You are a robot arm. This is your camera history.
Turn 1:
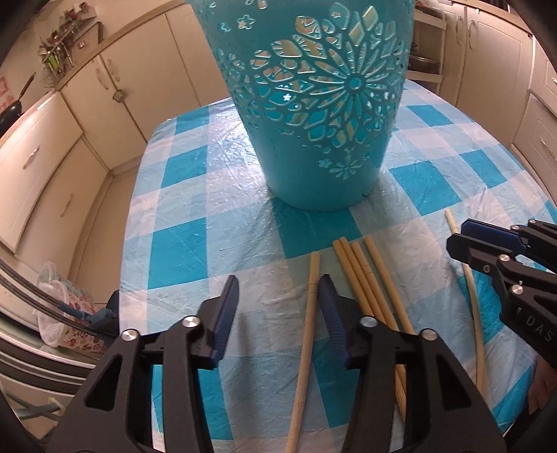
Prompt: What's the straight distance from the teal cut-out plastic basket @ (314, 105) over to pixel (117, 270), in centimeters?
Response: 92.4 cm.

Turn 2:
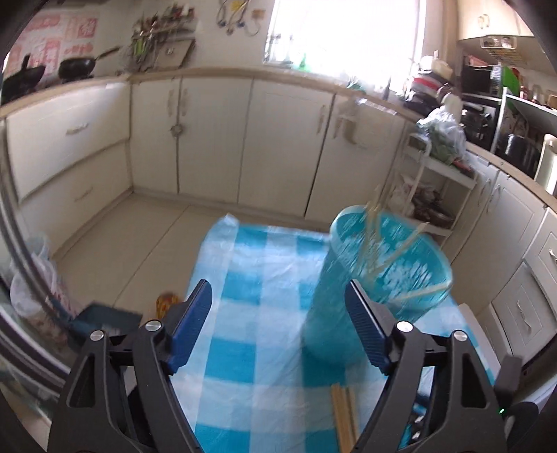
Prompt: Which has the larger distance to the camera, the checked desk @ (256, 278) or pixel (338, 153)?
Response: Pixel (338, 153).

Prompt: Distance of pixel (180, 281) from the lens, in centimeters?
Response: 76.0 cm.

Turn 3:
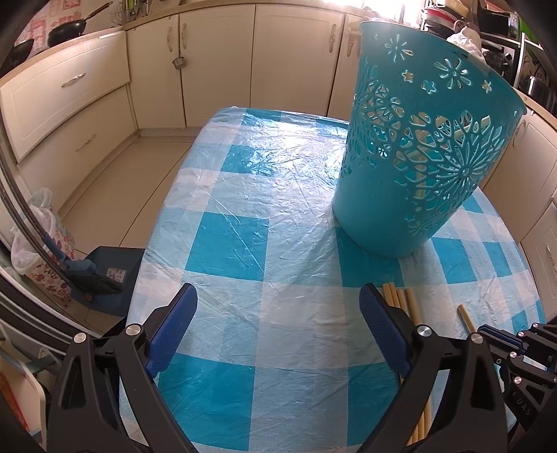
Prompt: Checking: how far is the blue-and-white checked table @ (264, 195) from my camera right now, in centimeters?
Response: 19.1 cm.

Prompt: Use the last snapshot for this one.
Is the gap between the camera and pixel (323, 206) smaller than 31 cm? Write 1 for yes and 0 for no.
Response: 1

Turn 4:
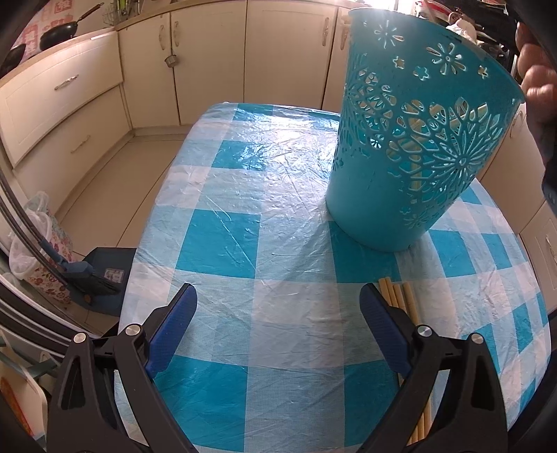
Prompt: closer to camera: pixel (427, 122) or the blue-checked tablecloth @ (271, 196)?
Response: Pixel (427, 122).

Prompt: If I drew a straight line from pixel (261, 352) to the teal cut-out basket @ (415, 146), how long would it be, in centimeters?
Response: 13.6 cm.

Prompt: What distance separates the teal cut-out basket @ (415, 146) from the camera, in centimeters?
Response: 8.5 cm.

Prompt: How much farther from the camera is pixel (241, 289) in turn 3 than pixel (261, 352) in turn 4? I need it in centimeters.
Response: 2.7 cm.

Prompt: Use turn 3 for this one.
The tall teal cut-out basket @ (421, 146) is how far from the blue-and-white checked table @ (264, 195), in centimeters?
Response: 13.6 cm.

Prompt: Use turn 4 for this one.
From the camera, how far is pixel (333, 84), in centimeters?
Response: 76.6 cm.

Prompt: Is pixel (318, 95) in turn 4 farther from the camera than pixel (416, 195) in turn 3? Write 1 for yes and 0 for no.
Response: 1

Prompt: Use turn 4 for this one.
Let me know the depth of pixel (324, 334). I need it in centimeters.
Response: 11.4 cm.

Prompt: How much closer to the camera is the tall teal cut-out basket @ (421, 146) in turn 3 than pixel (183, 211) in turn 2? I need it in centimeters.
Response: 105.5 cm.

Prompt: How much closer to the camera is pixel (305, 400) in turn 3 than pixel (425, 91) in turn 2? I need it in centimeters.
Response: 74.3 cm.

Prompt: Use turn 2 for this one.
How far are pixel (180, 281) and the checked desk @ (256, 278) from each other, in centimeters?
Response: 58.6 cm.

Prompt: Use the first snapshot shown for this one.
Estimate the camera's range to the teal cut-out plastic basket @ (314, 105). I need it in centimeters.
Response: 8.1 cm.

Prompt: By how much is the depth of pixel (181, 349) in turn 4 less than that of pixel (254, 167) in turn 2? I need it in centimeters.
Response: 92.0 cm.

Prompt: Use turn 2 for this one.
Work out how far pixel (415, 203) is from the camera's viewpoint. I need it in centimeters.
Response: 80.8 cm.

